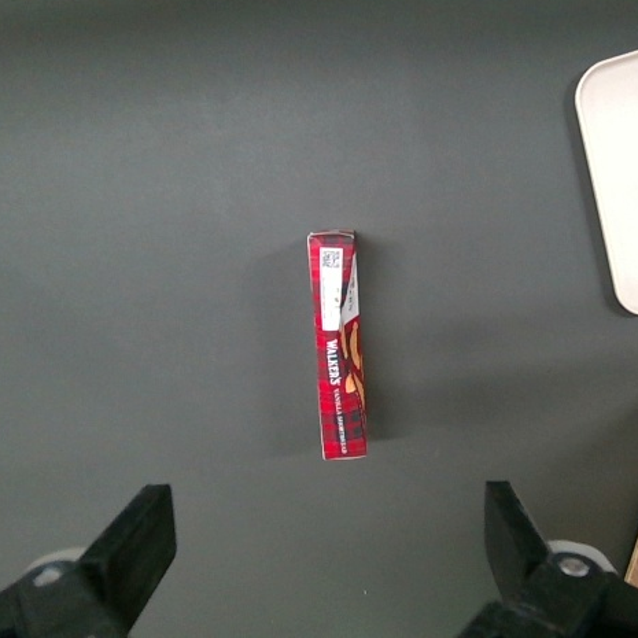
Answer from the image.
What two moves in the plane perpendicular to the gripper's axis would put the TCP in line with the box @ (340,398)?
left 0.008 m; down 0.076 m

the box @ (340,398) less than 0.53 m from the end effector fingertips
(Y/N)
Y

